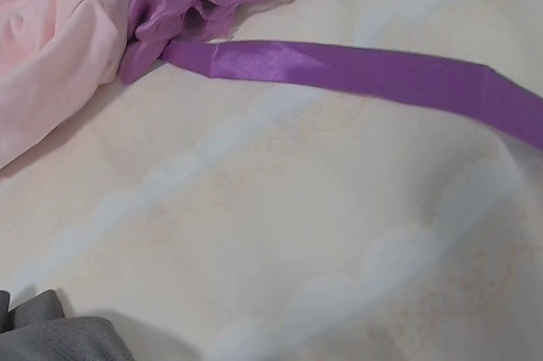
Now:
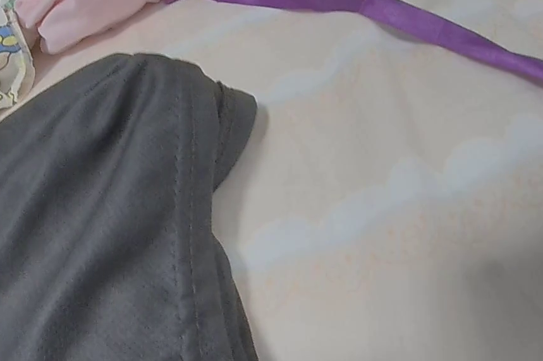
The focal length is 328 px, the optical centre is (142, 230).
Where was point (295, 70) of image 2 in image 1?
[396, 231]
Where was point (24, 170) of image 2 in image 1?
out of view
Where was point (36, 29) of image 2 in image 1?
out of view
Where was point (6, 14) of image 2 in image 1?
out of view
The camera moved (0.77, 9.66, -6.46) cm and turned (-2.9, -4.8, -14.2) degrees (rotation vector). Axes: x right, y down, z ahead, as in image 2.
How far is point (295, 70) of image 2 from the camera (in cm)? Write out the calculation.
Same point in image 1: (396, 231)
Lens distortion: too large to triangulate
Estimated depth ≈ 14.5 cm
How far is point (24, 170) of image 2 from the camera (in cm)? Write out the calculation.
Same point in image 1: out of view, so can't triangulate
Estimated depth ≈ 20.3 cm
